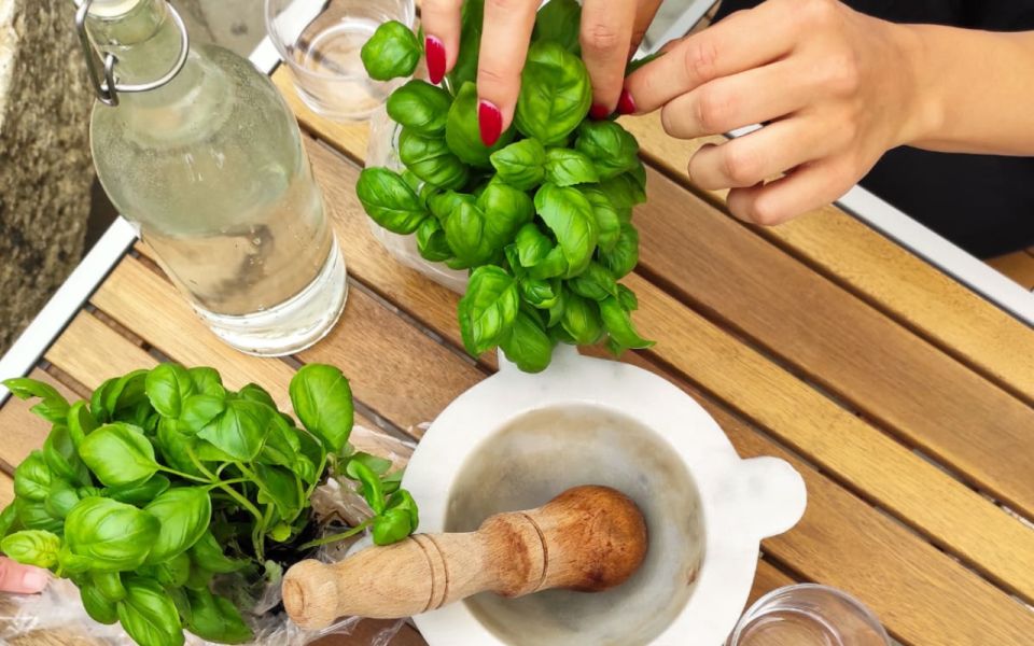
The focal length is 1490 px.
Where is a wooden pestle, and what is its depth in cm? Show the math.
Position in the image: (477, 560)
Endpoints: (283, 602), (645, 528)
Apparent size = sqrt((645 - 283)**2 + (602 - 528)**2) = 369 px
True size ~ 17.3 cm
Depth = focal length * true size / apparent size = 1490 * 17.3 / 369 = 69.9 cm
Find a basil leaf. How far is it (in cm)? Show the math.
Position in the image: (552, 94)
Endpoints: (547, 145), (556, 43)
Apparent size = sqrt((556 - 547)**2 + (145 - 43)**2) = 102 px
True size ~ 4.6 cm
Depth = focal length * true size / apparent size = 1490 * 4.6 / 102 = 67.2 cm
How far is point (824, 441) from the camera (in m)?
0.839
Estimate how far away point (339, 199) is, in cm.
87.8
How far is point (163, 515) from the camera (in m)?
0.586
